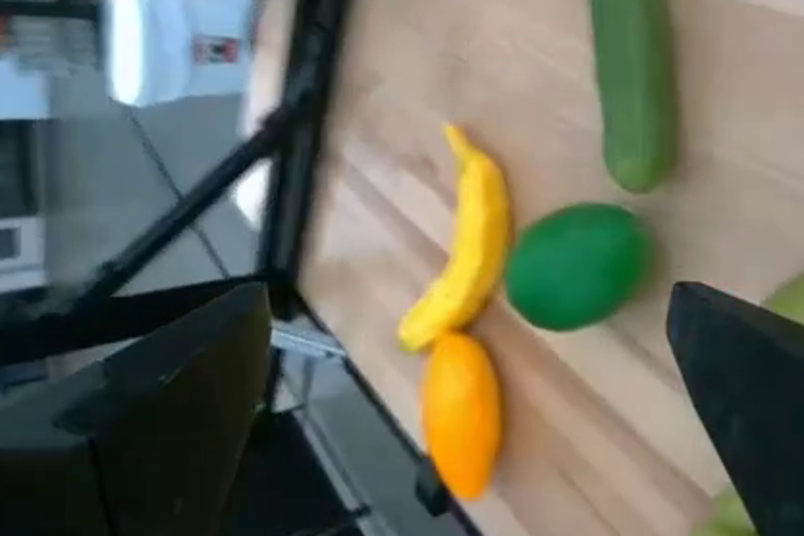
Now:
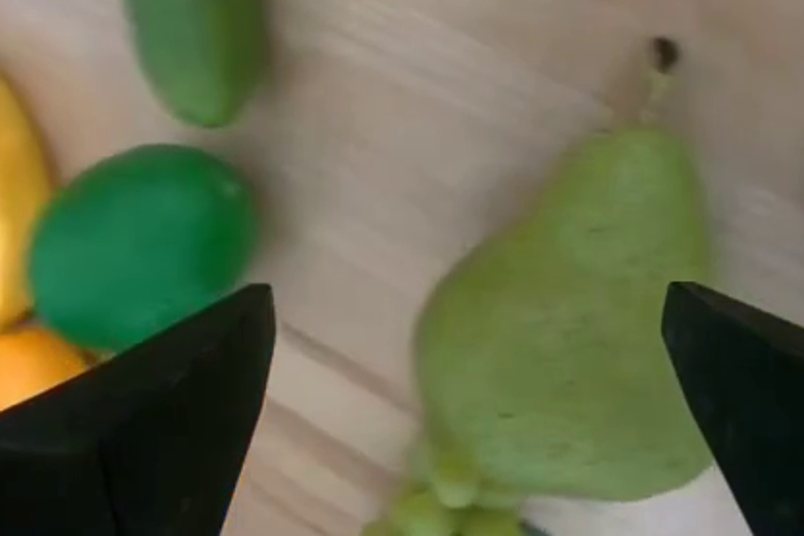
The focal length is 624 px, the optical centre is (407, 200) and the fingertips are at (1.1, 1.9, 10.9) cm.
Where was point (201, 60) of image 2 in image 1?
[640, 151]
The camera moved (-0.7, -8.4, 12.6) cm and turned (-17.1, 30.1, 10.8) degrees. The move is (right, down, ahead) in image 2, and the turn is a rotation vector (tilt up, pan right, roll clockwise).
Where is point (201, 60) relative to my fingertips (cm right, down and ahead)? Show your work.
Match in image 1: (640, 151)
Lens distortion: small
Corrected for the turn = (640, 151) rotated by (17.1, -30.1, -10.8) degrees = (273, -56)
Parallax in y = -56 - 60 = -116 px
Pixels from centre = -56 - 200 = -256 px
Depth = (focal length · move down - pixels from centre · move ahead) / parallax = (624 · (-8.4) - (-256) · 12.6) / (-116) = (-5241.6 - (-3225.6)) / (-116) = -2016 / (-116) = 17.4 cm
Right of the camera = (x - centre x) · depth / focal length = (201 - 407) · 17.4 / 624 = -5.7 cm
Down from the camera = (y - centre y) · depth / focal length = (60 - 200) · 17.4 / 624 = -3.9 cm
Offset = (right, down, depth) - fingertips = (-5.7, -3.9, 17.4) - (1.1, 1.9, 10.9) = (-6.8, -5.8, 6.5) cm
Is that point where the fingertips would close? no
